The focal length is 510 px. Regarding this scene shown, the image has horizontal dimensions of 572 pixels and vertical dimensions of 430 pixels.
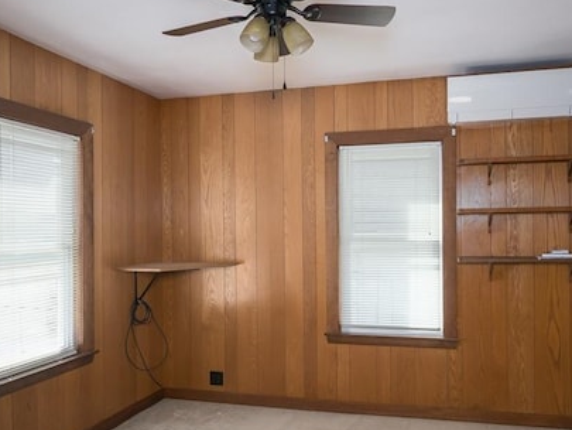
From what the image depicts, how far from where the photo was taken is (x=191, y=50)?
126 inches

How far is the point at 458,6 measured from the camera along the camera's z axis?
2.54 metres

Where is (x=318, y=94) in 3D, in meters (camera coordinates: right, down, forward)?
(0.26, -0.93, 3.98)

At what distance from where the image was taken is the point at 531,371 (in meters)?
3.45

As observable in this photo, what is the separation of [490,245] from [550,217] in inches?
17.0

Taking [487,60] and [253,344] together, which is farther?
[253,344]

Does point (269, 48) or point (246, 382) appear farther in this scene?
point (246, 382)

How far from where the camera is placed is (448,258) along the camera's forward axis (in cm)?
362

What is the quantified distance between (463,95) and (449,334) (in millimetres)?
1668

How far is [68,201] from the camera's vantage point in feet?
11.1

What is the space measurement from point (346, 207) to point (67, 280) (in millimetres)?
2013

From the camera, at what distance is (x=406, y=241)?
12.3ft

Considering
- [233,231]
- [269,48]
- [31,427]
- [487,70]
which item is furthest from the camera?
[233,231]

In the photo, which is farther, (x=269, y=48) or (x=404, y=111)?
(x=404, y=111)

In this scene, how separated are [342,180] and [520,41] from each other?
153cm

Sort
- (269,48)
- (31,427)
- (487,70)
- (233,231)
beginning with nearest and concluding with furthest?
(269,48)
(31,427)
(487,70)
(233,231)

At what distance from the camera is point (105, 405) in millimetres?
3591

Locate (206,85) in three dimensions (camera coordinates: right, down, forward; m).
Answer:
(-0.60, -0.99, 3.98)

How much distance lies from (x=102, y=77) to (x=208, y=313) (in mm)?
1953

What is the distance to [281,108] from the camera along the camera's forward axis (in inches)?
160

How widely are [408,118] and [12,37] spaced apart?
101 inches

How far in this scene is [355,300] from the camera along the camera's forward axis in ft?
12.8

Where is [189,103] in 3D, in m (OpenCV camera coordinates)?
(-0.79, -0.92, 4.31)
